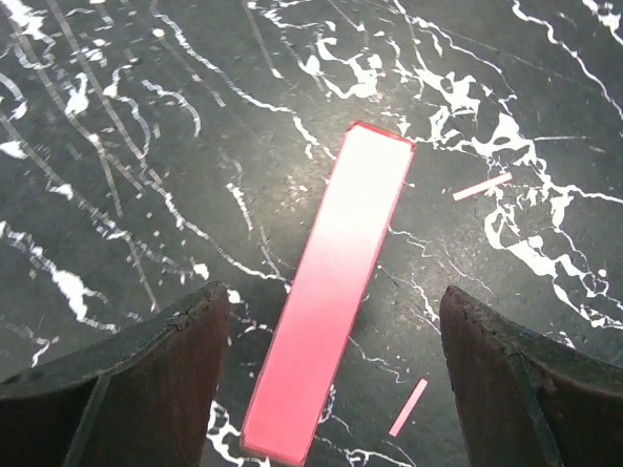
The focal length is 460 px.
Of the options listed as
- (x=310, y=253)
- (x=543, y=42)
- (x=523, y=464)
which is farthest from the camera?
(x=543, y=42)

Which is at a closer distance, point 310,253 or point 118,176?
point 310,253

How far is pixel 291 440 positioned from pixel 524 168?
0.610 feet

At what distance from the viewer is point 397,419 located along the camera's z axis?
245 mm

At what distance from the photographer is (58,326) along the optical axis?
0.246m

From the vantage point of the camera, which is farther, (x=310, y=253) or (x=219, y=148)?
(x=219, y=148)

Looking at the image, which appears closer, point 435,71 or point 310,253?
point 310,253

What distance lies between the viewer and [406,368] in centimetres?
24.6

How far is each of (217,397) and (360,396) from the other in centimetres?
7.7

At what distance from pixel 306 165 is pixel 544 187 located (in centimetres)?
13.3

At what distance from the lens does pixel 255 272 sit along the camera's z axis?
24.6 centimetres

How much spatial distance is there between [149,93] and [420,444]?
24.0cm

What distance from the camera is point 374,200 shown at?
164 millimetres

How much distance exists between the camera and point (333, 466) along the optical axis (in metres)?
0.246

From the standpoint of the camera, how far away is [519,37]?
244 mm

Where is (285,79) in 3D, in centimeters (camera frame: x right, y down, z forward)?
(-1.4, -8.2, 24.5)

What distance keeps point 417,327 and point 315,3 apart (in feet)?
0.604

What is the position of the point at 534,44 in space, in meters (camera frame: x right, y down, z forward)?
(0.124, -0.105, 0.244)

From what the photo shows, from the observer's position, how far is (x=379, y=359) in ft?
0.806

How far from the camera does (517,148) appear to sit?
245 mm

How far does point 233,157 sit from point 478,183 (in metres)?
0.134

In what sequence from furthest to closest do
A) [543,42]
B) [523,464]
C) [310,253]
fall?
[543,42] > [310,253] > [523,464]

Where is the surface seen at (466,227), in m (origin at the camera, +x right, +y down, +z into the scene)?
(0.086, -0.003, 0.245)
